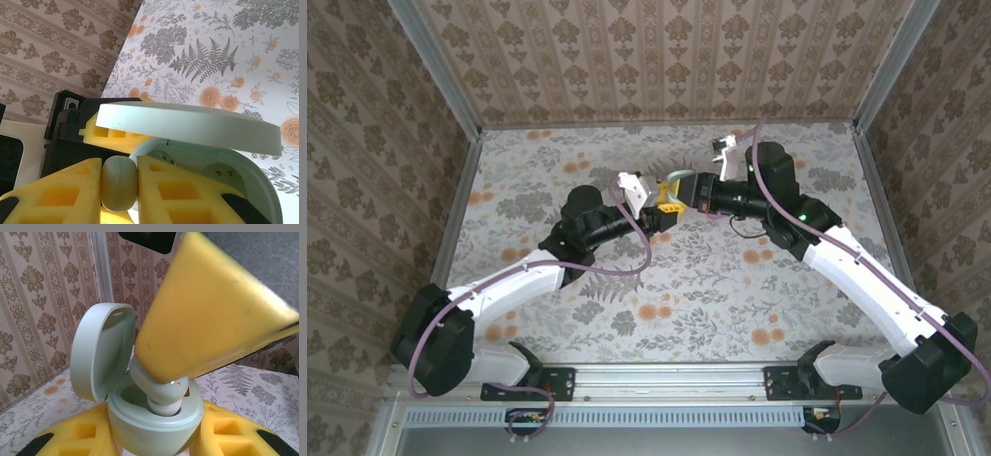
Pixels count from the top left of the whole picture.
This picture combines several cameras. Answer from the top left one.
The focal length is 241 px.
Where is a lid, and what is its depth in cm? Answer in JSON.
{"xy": [188, 126], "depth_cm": 6.0}
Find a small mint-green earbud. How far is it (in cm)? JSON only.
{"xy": [119, 182], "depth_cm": 8.1}
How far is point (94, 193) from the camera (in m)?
0.07
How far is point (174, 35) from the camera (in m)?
0.58
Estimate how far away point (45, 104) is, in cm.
73.1
